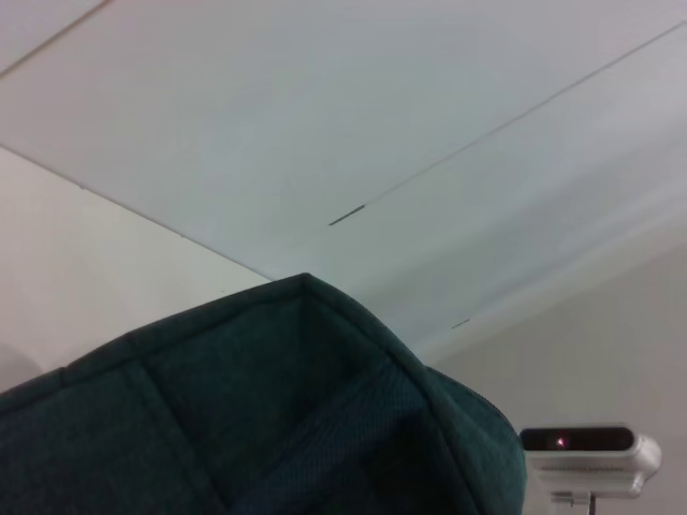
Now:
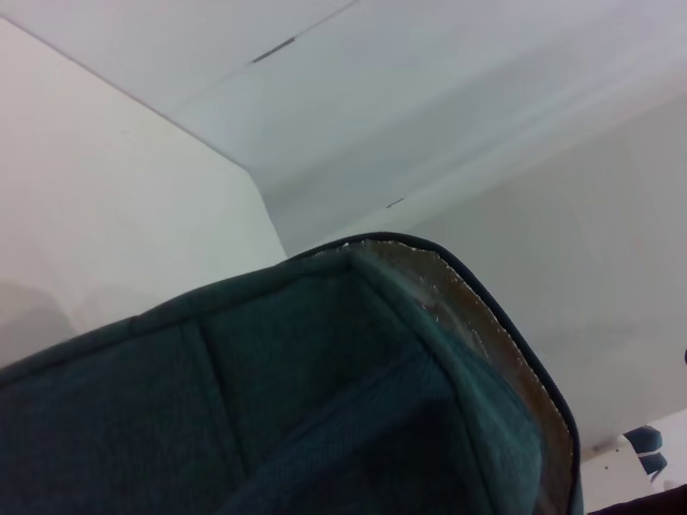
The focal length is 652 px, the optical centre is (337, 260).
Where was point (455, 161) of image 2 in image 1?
[515, 286]
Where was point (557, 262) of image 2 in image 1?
[627, 380]
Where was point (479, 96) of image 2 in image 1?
[531, 233]
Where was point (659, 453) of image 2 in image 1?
out of view
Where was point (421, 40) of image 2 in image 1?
[472, 197]
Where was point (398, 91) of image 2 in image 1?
[455, 236]
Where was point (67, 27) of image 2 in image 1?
[186, 217]
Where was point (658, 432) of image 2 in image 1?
out of view
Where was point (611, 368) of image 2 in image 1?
out of view
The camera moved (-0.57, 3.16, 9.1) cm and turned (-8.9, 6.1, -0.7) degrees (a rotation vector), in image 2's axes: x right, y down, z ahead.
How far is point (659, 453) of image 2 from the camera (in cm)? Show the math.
Same point in image 1: out of view, so can't triangulate
Estimated depth ≈ 145.1 cm
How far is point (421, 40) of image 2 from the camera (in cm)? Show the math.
Same point in image 1: (472, 197)
Lens distortion: small
Without the rotation = (472, 197) rotated by (8.9, -6.1, 0.7) degrees = (405, 95)
Disparity in y = 95 - 40 = 55 px
Pixels from centre = 95 - 260 = -165 px
Depth = (focal length × move down - pixels from centre × move ahead) / disparity = (652 × 3.16 - (-165) × 9.1) / 55 = (2060.32 - (-1501.5)) / 55 = 3561.82 / 55 = 64.8 cm
